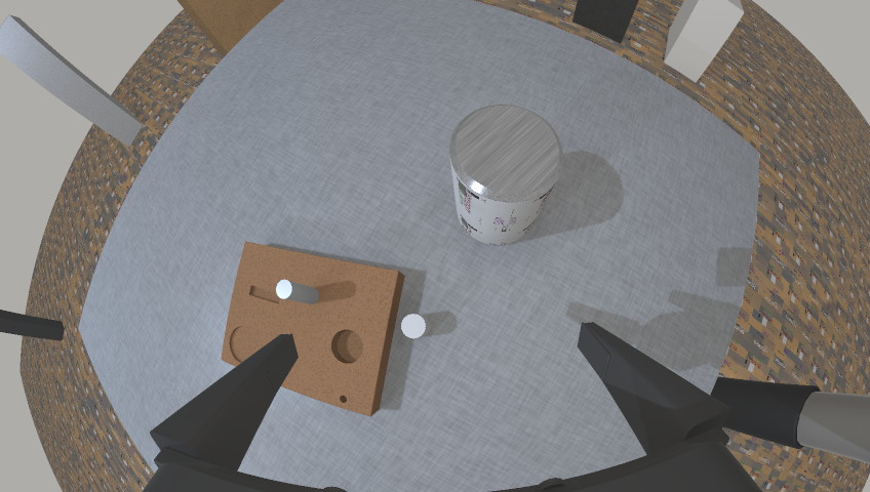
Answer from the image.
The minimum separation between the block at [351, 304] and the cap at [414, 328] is 1.1 cm.
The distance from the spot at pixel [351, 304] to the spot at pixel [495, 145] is 17.1 cm.
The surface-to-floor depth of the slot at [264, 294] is 0.5 cm.
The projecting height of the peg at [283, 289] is 4.7 cm.
